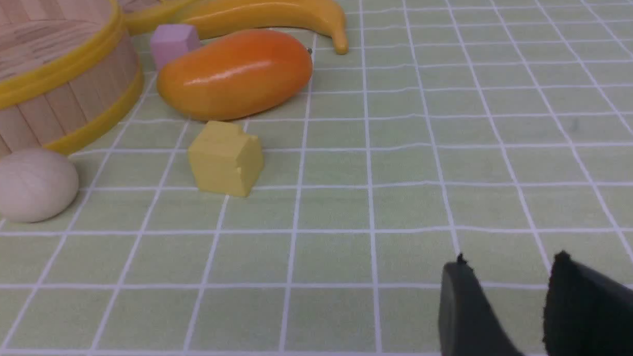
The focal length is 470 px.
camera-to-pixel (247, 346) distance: 22.8 centimeters
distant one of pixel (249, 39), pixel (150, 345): pixel (249, 39)
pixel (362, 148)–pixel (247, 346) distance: 16.2 centimeters
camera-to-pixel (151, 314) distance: 24.4 centimeters
